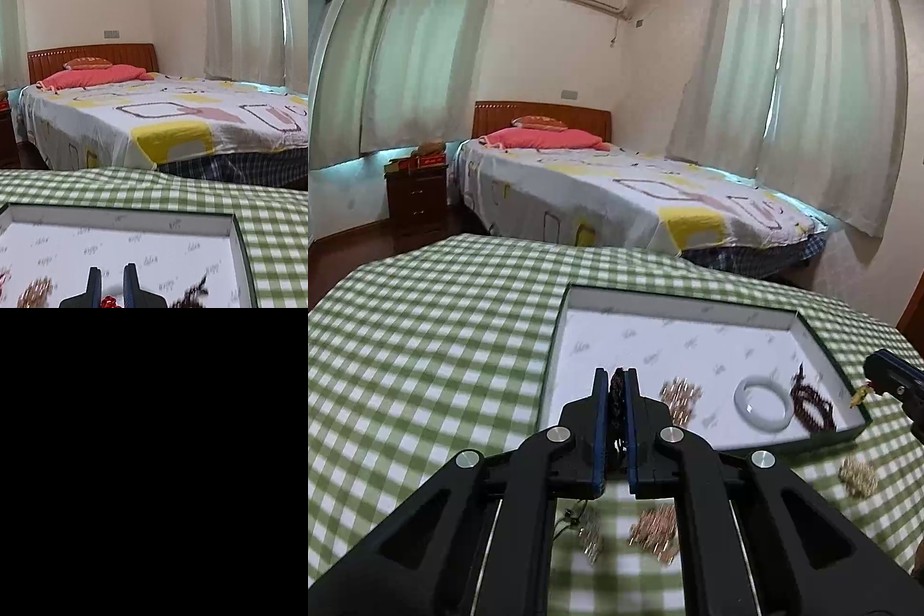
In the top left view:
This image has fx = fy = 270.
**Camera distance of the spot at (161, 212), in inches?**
Roughly 13 inches

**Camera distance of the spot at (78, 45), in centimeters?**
Roughly 248 centimeters

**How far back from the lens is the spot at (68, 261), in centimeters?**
Roughly 29 centimeters

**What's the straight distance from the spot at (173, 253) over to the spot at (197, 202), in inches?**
Roughly 5 inches

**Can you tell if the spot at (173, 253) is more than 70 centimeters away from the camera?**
No

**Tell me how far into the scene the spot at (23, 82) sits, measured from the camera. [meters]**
Roughly 2.15 meters

